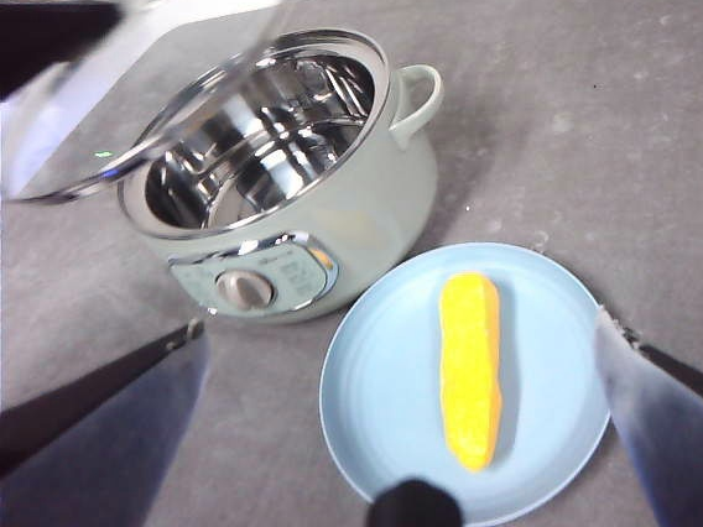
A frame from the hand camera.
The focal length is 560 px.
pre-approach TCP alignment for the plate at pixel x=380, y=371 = left by 18 millimetres and down by 175 millimetres
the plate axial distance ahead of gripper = 230 millimetres
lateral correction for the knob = left by 113 millimetres
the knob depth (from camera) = 390 millimetres
